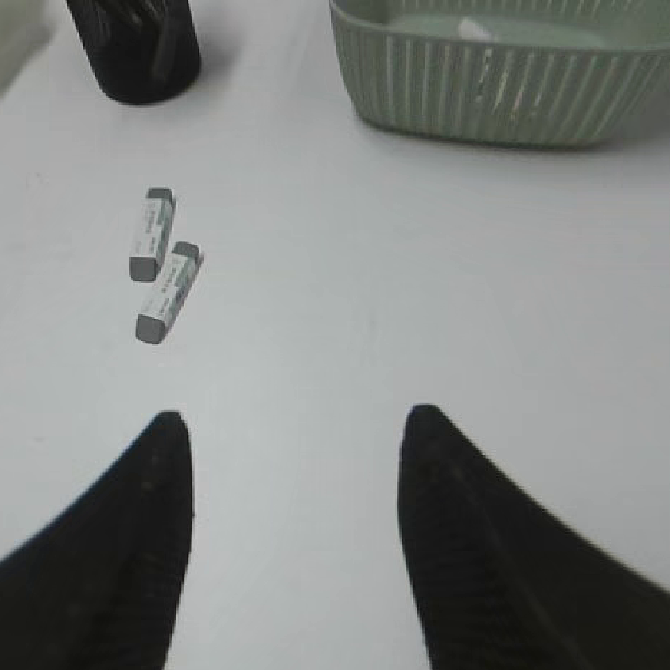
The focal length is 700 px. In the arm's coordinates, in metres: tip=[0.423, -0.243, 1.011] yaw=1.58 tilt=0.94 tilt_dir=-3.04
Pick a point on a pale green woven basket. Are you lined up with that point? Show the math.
Pale green woven basket: pixel (520, 72)
Where the gripper would land, going straight down: (351, 611)
Error right in the image ~ 0.104 m
Error up in the image ~ 0.255 m
Image right, in the arm's axes = (cos(yaw), sin(yaw)) = (cos(1.58), sin(1.58)) = (-0.009, 1.000)
Image up, in the arm's axes = (-sin(yaw), cos(yaw)) = (-1.000, -0.009)
Move = error right * image right + error up * image up = 0.104 * (-0.009, 1.000) + 0.255 * (-1.000, -0.009) = (-0.256, 0.102) m
Target = tip + move = (0.423, -0.243) + (-0.256, 0.102) = (0.167, -0.141) m
Length of the move = sqrt((-0.256)**2 + 0.102**2) = 0.276 m
Lined up (within 0.02 m)? 0.276 >= 0.02, so no
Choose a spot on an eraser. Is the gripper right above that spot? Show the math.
Eraser: pixel (152, 233)
Where the gripper would land, going straight down: (351, 611)
Error right in the image ~ -0.104 m
Error up in the image ~ 0.206 m
Image right, in the arm's axes = (cos(yaw), sin(yaw)) = (cos(1.58), sin(1.58)) = (-0.009, 1.000)
Image up, in the arm's axes = (-sin(yaw), cos(yaw)) = (-1.000, -0.009)
Move = error right * image right + error up * image up = -0.104 * (-0.009, 1.000) + 0.206 * (-1.000, -0.009) = (-0.205, -0.106) m
Target = tip + move = (0.423, -0.243) + (-0.205, -0.106) = (0.218, -0.349) m
Length of the move = sqrt((-0.205)**2 + (-0.106)**2) = 0.231 m
Lined up (within 0.02 m)? 0.231 >= 0.02, so no
